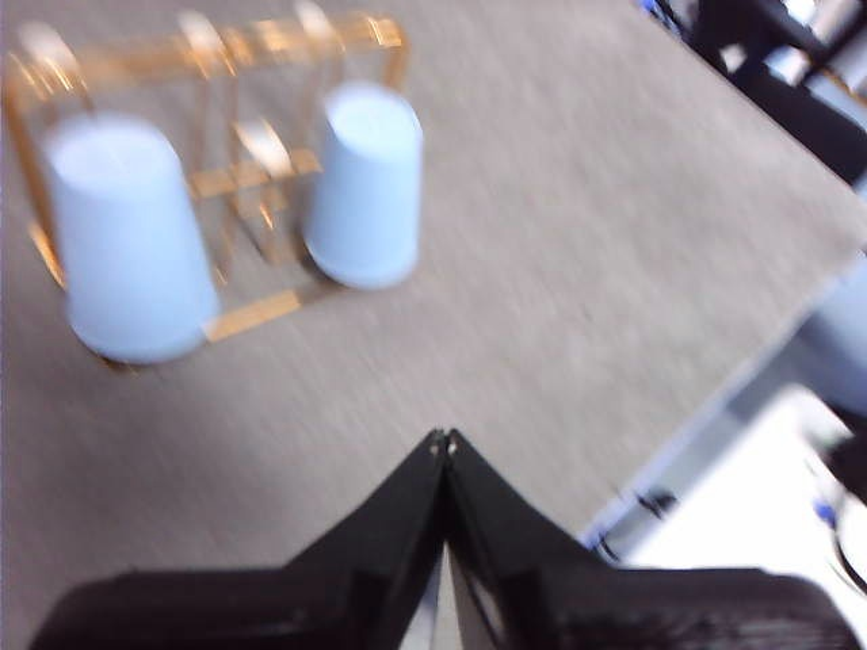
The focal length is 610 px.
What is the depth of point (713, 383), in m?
0.55
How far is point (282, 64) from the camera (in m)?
0.60
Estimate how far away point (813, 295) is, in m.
0.66
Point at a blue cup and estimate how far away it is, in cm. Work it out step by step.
Pixel: (362, 220)
Endpoints: (315, 182), (420, 187)
Span in pixels = √((420 - 315)² + (187 - 182)²) = 105 px
Actual span ≈ 6.9 cm
Distance = focal length × actual span / span in pixels = 610 × 6.9 / 105 = 40.1 cm
